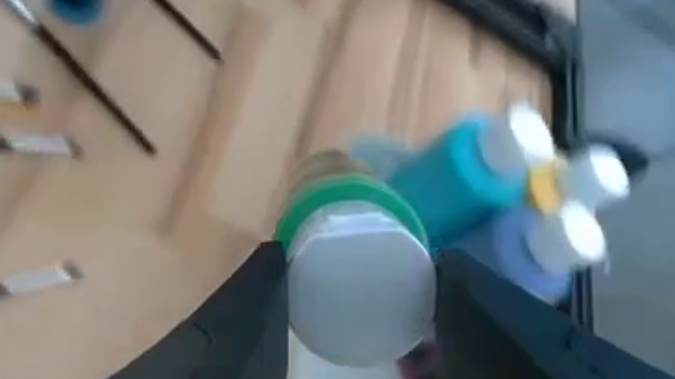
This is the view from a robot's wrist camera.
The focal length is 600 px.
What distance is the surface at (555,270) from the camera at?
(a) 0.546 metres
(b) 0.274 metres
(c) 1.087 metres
b
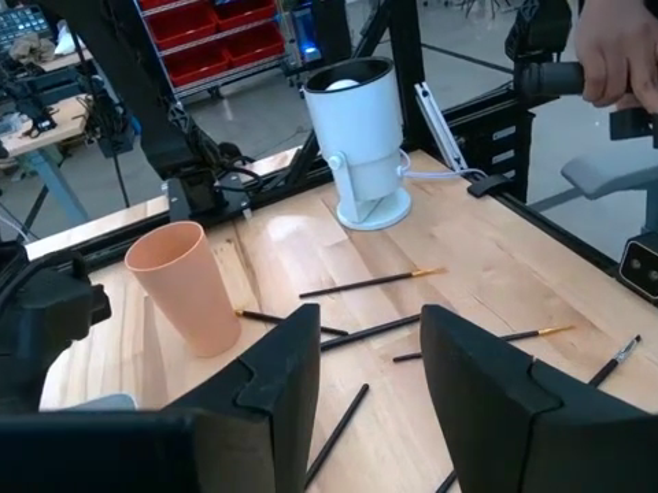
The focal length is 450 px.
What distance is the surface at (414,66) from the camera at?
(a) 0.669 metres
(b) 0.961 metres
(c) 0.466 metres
a
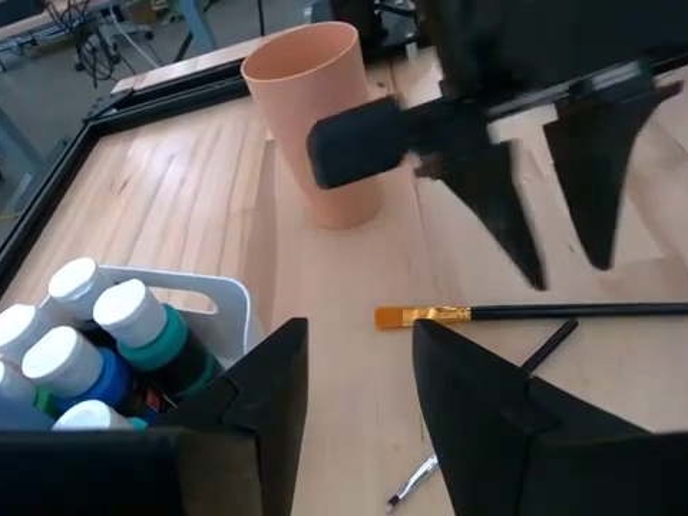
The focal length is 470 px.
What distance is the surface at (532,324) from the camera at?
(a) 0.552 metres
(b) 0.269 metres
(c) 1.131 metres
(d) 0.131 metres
b
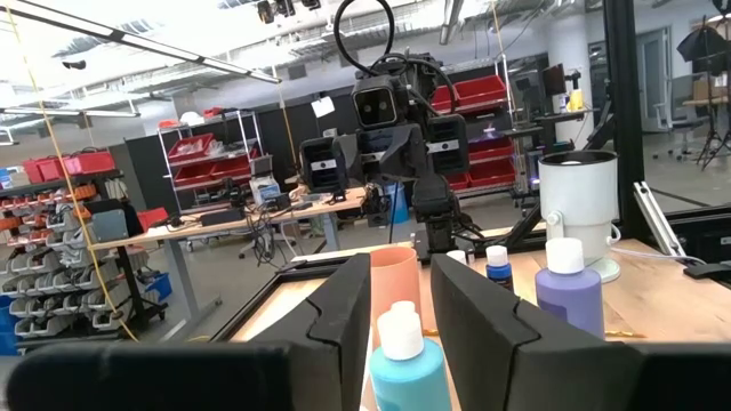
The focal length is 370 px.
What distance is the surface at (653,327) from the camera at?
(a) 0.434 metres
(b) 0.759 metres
a
